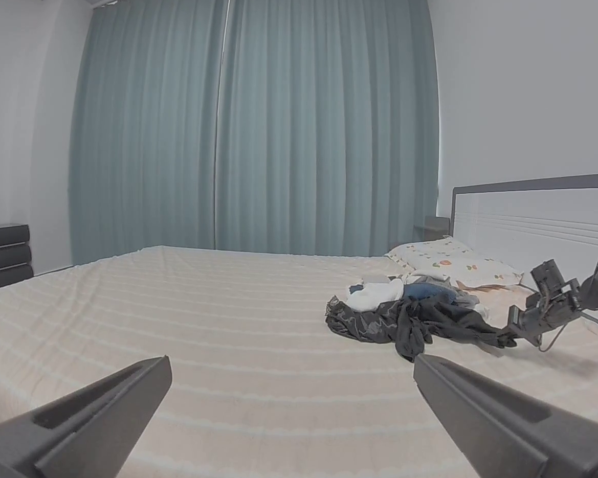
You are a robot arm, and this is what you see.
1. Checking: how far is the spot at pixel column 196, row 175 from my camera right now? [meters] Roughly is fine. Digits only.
1.98
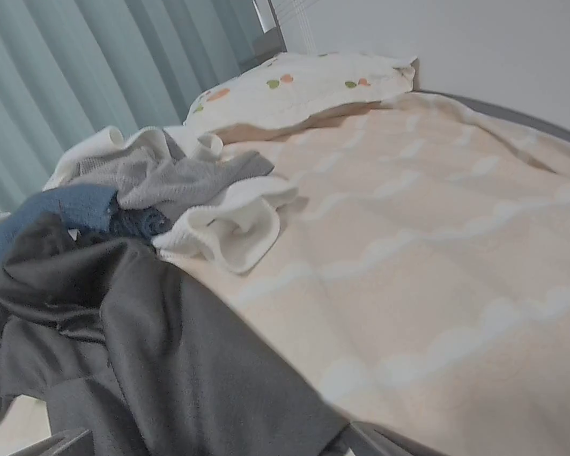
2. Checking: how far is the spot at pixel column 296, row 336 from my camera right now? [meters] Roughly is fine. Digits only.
0.14
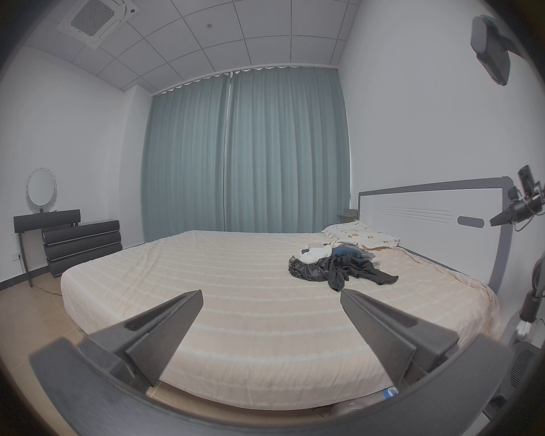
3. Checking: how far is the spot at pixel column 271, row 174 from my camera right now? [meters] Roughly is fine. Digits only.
1.93
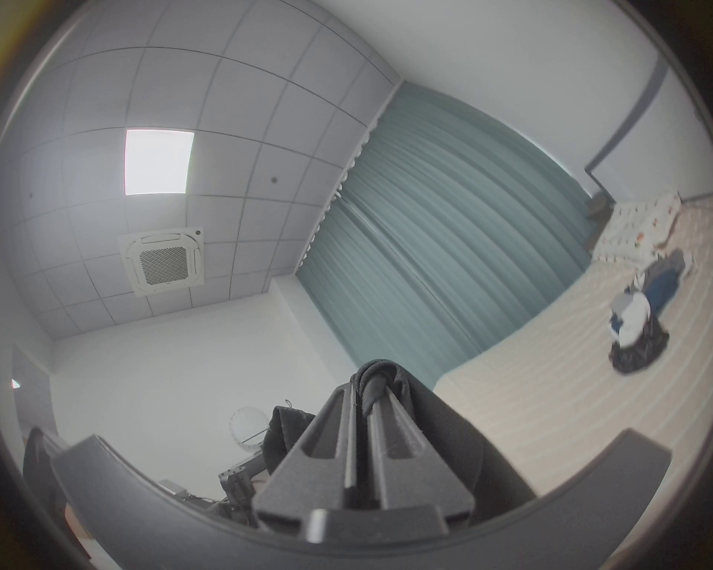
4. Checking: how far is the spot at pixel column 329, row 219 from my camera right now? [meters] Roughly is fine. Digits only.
2.68
